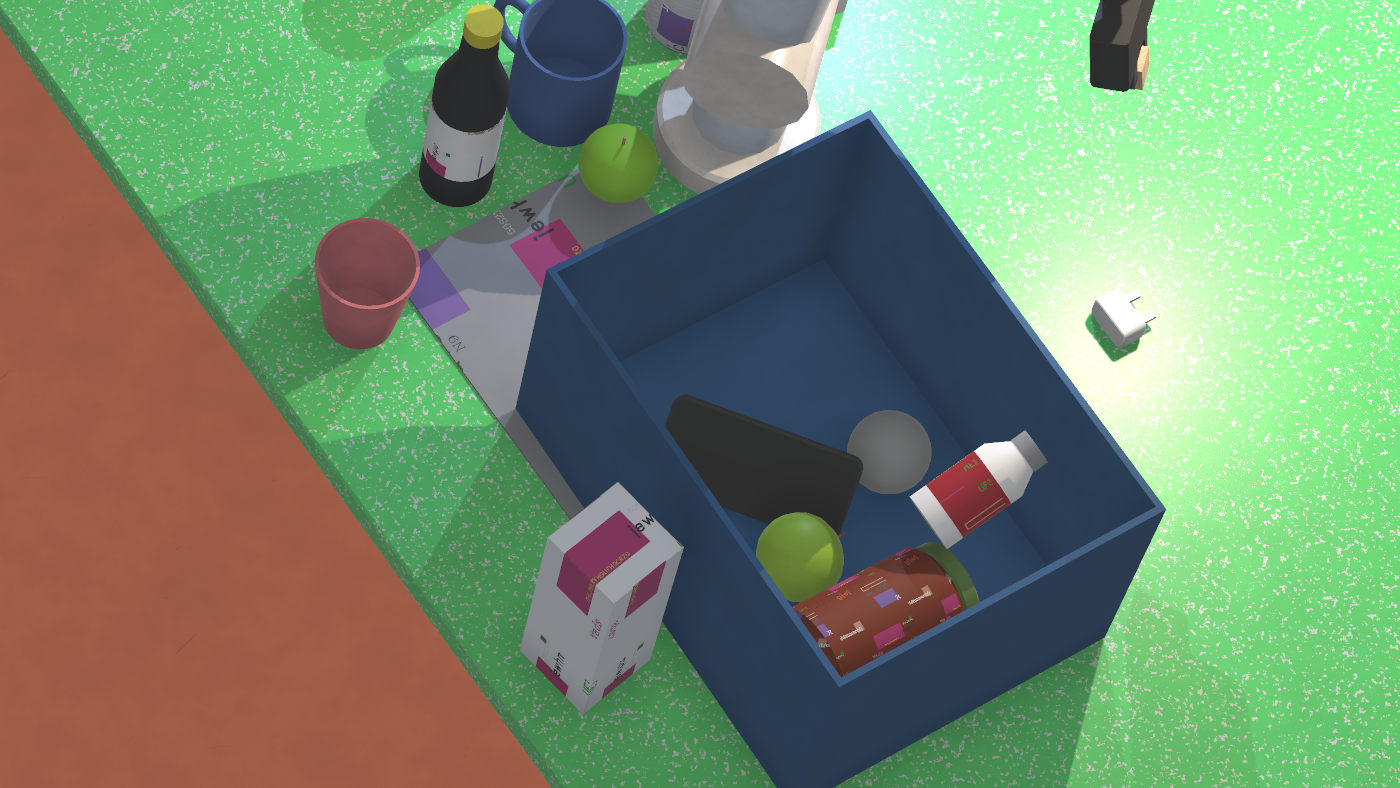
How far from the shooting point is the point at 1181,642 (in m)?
3.906

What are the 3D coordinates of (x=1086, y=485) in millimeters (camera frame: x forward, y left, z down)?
(3792, -297, 70)

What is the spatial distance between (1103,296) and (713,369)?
0.330 m

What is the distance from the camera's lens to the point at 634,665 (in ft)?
12.500

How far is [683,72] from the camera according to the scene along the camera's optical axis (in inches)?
154.08

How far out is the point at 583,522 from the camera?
12.018 feet

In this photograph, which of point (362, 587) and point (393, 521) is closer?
point (393, 521)

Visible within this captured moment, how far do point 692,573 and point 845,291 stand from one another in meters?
0.366

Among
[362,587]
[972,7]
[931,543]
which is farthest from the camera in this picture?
[362,587]

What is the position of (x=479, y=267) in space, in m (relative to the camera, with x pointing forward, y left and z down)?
(3.980, 0.178, -0.102)

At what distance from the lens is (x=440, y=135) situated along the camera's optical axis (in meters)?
3.926

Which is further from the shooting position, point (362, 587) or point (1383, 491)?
point (362, 587)

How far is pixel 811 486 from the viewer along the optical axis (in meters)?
3.880

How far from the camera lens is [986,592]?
3.898m

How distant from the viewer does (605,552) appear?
3.654 metres

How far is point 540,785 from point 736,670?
3.322 feet

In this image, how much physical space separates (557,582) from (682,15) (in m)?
0.589
